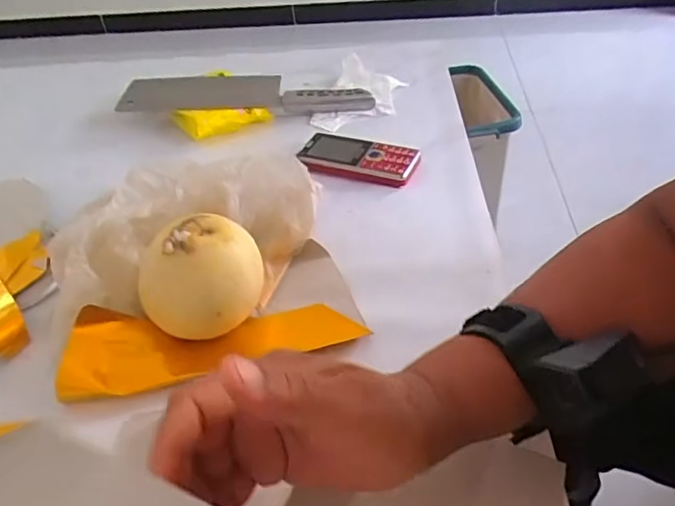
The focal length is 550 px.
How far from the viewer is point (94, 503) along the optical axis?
0.561 ft

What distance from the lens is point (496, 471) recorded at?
0.32 meters

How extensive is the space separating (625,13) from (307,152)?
1.10 meters

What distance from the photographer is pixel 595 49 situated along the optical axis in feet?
4.06

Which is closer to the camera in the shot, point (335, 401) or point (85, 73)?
point (335, 401)

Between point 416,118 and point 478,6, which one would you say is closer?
point 416,118

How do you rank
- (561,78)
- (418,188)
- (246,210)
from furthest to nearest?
(561,78)
(418,188)
(246,210)

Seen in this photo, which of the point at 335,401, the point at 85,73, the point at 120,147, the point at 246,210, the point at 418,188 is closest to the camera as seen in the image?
the point at 335,401

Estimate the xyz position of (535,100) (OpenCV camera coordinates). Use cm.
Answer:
(45.9, -35.3, 122.8)

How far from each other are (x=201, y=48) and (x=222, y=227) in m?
1.17

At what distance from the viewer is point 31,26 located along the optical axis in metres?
1.32

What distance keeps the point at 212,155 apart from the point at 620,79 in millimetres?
1087

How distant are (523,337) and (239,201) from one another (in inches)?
10.46

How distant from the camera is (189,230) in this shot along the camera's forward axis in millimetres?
378

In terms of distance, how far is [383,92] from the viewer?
2.058 feet

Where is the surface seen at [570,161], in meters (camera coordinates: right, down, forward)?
(0.545, -0.216, 1.246)

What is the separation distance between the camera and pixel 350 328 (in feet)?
1.31

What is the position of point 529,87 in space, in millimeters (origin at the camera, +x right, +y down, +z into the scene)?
(445, -383, 1226)

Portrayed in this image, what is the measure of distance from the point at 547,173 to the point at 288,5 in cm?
69.9

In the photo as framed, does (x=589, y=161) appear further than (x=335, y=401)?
Yes

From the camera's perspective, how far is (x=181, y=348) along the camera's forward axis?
0.40 meters

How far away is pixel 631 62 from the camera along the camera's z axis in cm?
123.9

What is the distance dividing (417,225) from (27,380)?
323 millimetres
